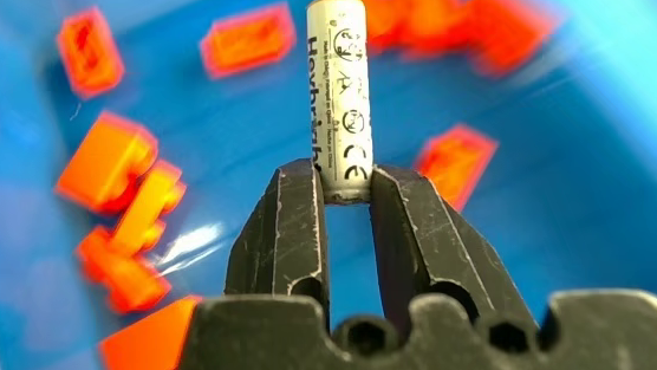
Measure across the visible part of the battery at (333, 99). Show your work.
True size: about 1.3 cm
Opposite edges: (310, 101), (367, 98)
Size in pixels = sqrt((367 - 310)^2 + (101 - 98)^2) = 57 px
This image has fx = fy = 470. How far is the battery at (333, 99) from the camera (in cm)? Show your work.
Depth = focal length * true size / size in pixels = 470 * 1.3 / 57 = 10.7 cm
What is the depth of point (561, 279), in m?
0.172
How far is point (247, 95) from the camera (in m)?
0.207
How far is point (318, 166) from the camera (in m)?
0.104
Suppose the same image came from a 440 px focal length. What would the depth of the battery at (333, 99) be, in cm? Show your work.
Depth = focal length * true size / size in pixels = 440 * 1.3 / 57 = 10.0 cm
